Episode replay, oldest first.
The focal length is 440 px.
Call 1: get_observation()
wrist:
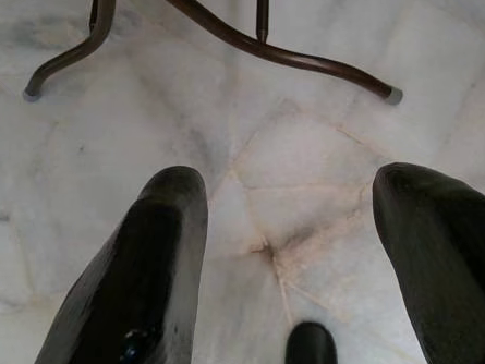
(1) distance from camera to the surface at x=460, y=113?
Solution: Close to 67.0 centimeters.
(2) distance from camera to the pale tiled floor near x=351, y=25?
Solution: It's roughly 72.8 centimeters from the lens.
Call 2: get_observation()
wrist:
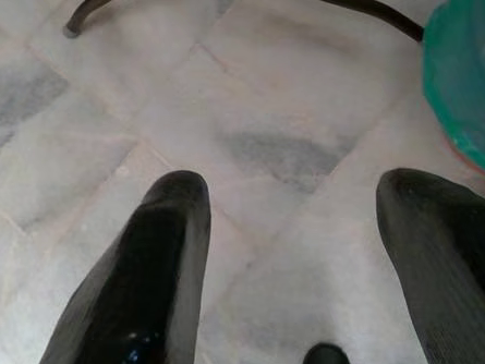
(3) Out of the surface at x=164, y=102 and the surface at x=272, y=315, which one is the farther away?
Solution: Looks like the surface at x=164, y=102.
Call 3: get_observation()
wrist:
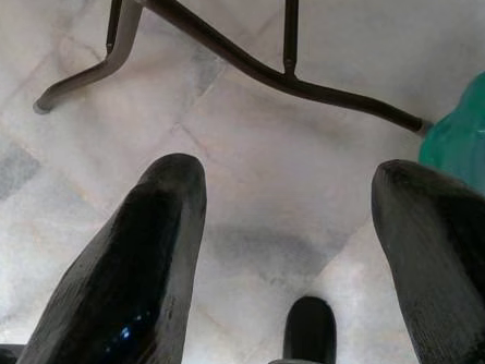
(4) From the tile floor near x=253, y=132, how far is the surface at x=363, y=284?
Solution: The distance is about 27.8 centimeters.
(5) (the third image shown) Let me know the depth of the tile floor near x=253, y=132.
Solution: 69.6 centimeters, roughly.
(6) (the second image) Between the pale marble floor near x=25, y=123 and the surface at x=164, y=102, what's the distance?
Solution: Approximately 26.3 centimeters.
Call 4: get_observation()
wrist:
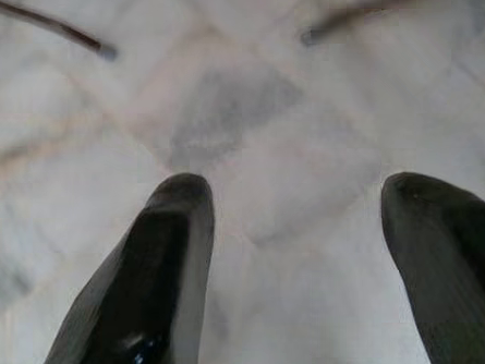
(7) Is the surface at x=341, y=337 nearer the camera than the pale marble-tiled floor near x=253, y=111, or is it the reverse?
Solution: Should be the surface at x=341, y=337.
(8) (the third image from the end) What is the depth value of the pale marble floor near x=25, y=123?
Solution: Approximately 79.4 centimeters.
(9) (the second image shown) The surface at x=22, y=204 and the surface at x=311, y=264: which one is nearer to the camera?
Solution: It looks like the surface at x=311, y=264 is nearer.
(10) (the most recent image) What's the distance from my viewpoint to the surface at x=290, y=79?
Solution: Approximately 77.3 centimeters.
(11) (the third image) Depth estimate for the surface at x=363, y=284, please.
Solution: Maybe 63.3 centimeters.
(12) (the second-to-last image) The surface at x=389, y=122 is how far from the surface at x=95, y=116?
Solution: Best guess: 47.8 centimeters.
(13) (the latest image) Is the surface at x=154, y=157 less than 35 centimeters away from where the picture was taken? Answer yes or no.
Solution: no
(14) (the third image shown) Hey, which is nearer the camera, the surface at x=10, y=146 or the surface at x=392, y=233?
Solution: Pretty sure it's the surface at x=392, y=233.
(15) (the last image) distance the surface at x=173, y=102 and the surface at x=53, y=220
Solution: Close to 29.9 centimeters.
